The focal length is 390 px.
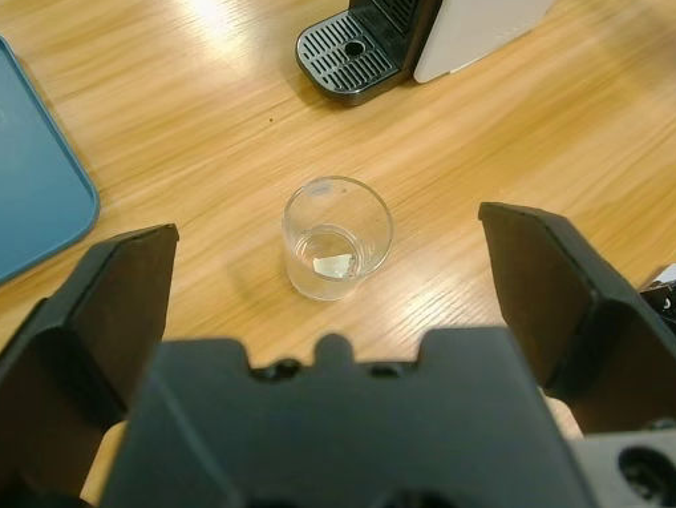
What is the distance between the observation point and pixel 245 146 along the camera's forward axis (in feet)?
1.15

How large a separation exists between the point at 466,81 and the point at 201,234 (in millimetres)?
302

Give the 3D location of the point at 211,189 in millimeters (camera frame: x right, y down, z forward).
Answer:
(-108, -55, 333)

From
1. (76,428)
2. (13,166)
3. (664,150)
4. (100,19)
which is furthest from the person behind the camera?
(664,150)

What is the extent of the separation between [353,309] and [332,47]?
0.792 feet

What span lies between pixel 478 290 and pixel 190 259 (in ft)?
0.79

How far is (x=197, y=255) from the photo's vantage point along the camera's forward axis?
31.3cm

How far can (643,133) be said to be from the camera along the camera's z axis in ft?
1.36

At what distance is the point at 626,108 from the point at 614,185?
0.10 meters

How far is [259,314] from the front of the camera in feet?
1.00

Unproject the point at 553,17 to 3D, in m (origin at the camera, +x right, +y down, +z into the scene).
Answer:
(0.241, -0.265, 0.451)

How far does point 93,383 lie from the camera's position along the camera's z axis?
0.08 meters

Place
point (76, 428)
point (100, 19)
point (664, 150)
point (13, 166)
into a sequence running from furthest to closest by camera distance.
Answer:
point (664, 150), point (100, 19), point (13, 166), point (76, 428)

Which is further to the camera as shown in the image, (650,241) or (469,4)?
(650,241)

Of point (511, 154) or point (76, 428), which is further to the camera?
point (511, 154)

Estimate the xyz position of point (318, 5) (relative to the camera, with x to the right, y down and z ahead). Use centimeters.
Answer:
(-2.1, -25.8, 41.1)

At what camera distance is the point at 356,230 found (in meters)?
0.33

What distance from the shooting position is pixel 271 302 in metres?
0.31

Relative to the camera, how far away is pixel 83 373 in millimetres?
76

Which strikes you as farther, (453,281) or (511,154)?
(511,154)

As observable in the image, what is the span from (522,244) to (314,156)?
27.9 centimetres

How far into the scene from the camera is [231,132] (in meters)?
0.35

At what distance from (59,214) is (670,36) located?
0.67 m
